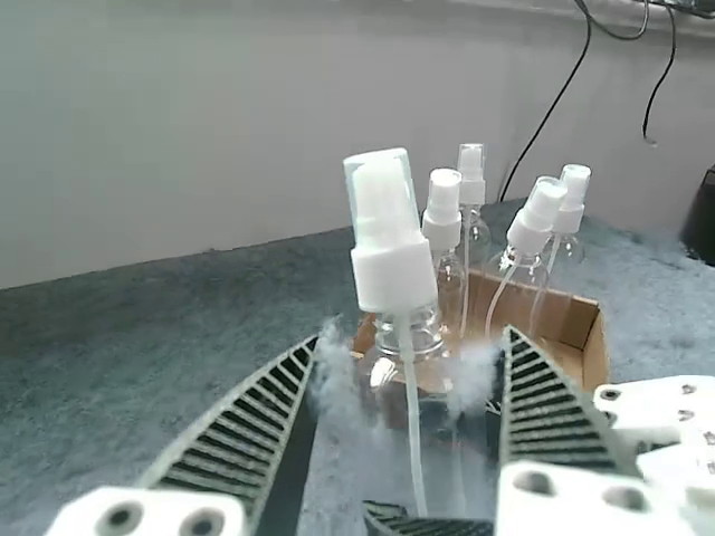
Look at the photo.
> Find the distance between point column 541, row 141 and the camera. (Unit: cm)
Around 72.6 centimeters.
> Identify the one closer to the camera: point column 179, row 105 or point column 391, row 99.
Point column 179, row 105.
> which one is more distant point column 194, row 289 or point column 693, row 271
Point column 693, row 271.
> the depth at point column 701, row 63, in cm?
Around 82.4 centimeters.
